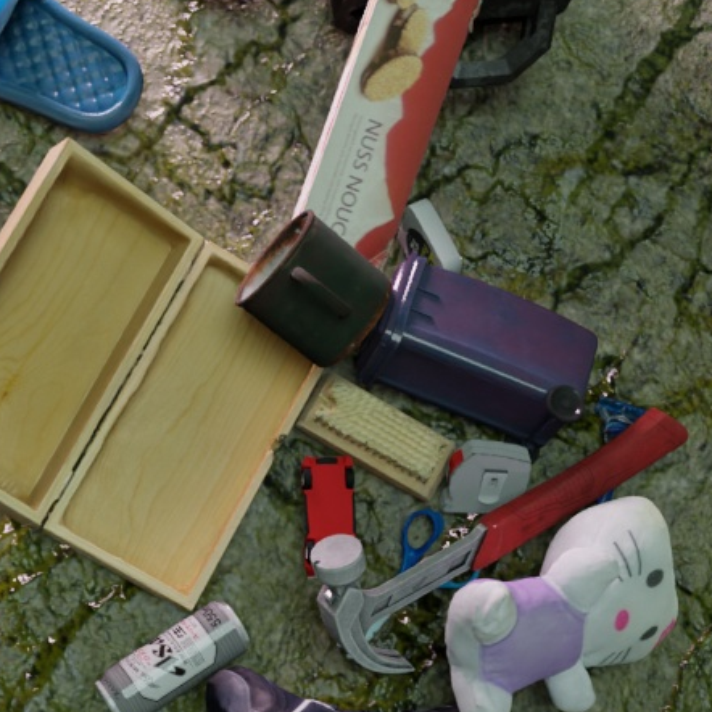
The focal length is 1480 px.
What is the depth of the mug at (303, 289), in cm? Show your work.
Edge pixels: (264, 248), (370, 331)
Physical size parallel to the image plane ≈ 9.4 cm
Size in pixels = √((370 - 264)² + (331 - 248)²) = 135 px
Depth = focal length · physical size / size in pixels = 1480 · 9.4 / 135 = 103.1 cm
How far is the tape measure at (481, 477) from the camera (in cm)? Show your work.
Edge pixels: (446, 477), (531, 477)
Physical size parallel to the image plane ≈ 6.4 cm
Size in pixels = 531 - 446 = 85 px
Depth = focal length · physical size / size in pixels = 1480 · 6.4 / 85 = 111.4 cm
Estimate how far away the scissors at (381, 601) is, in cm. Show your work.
Edge pixels: (318, 600), (485, 531)
Physical size parallel to the image plane ≈ 13.5 cm
Size in pixels = √((485 - 318)² + (600 - 531)²) = 181 px
Depth = focal length · physical size / size in pixels = 1480 · 13.5 / 181 = 110.4 cm
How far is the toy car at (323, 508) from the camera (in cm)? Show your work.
Edge pixels: (309, 456), (314, 575)
Physical size parallel to the image plane ≈ 8.8 cm
Size in pixels = √((314 - 309)² + (575 - 456)²) = 119 px
Depth = focal length · physical size / size in pixels = 1480 · 8.8 / 119 = 109.4 cm
